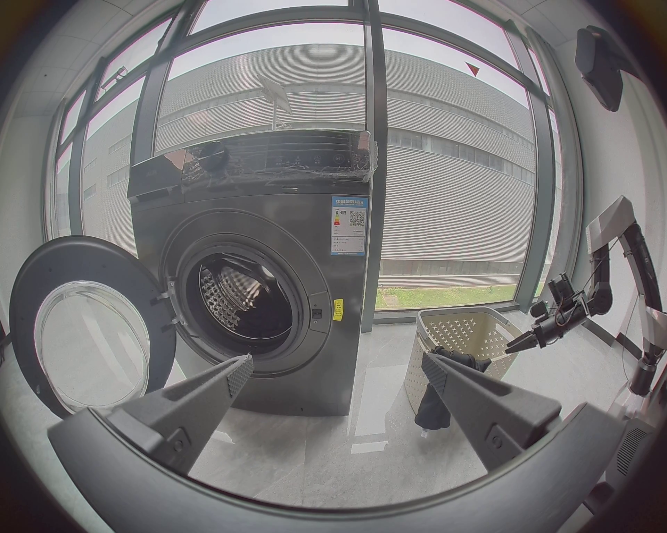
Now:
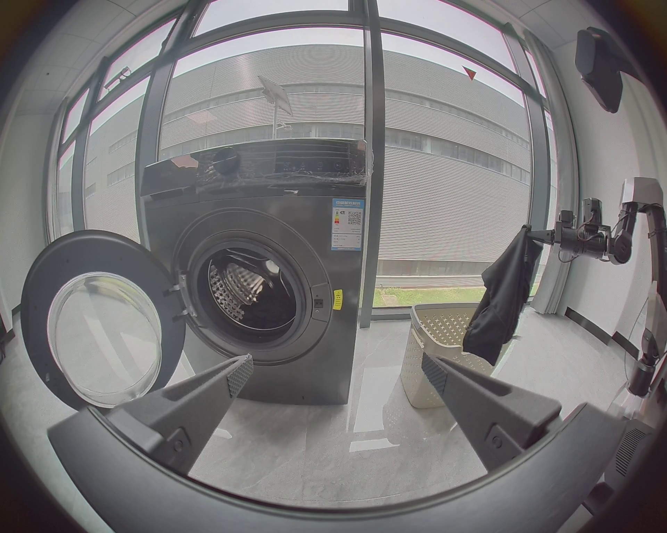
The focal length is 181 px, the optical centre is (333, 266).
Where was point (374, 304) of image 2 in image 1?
[376, 306]
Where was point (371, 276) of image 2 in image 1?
[373, 278]
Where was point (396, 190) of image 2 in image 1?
[399, 190]
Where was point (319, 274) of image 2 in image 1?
[317, 282]
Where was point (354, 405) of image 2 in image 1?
[355, 413]
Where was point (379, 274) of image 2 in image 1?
[380, 274]
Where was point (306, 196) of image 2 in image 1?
[304, 194]
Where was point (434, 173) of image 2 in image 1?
[438, 171]
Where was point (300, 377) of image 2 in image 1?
[298, 389]
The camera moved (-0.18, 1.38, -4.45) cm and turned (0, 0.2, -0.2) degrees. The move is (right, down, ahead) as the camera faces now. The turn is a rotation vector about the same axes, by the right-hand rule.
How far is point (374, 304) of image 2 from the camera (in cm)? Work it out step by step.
Match in image 1: (376, 306)
Lens distortion: small
With the camera's turn undone = (376, 306) rotated by (0, -0.2, 0.2) degrees = (375, 306)
Shift in y = 306 - 304 = 2 px, too small to triangulate
Estimated depth ~ 117.7 cm
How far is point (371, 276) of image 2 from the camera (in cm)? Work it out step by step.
Match in image 1: (373, 278)
Lens distortion: small
With the camera's turn undone = (373, 278) rotated by (0, -0.2, 0.2) degrees = (372, 278)
Shift in y = 278 - 276 = 2 px, too small to triangulate
Estimated depth ~ 96.6 cm
